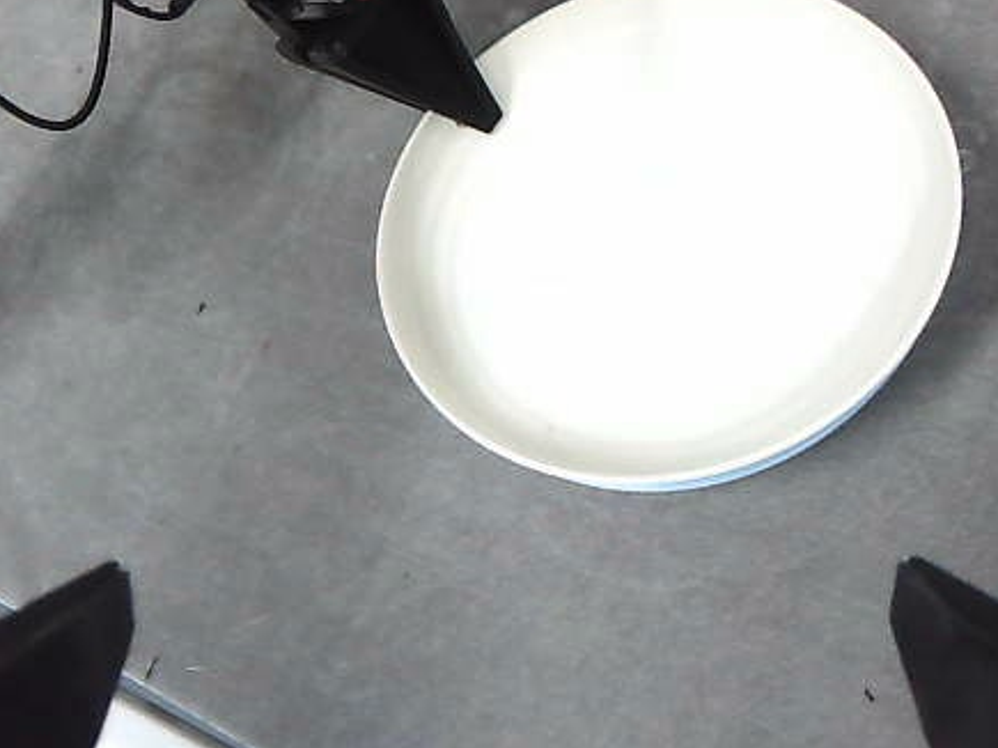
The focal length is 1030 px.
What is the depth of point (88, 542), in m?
0.45
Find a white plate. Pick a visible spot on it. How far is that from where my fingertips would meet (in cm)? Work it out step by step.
Where the fingertips would meet: at (520, 594), depth: about 12.3 cm
White plate: at (648, 285), depth: about 39.2 cm
Ahead = object depth - fingertip depth = 39.2 - 12.3 = 26.9 cm
Right of the fingertips: about 5.1 cm
Down from the fingertips: about -5.3 cm
Total distance = sqrt(ahead^2 + right^2 + down^2) = sqrt(26.9^2 + 5.1^2 + (-5.3)^2) = 27.9 cm
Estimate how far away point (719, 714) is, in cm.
34.3
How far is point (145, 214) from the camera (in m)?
0.51
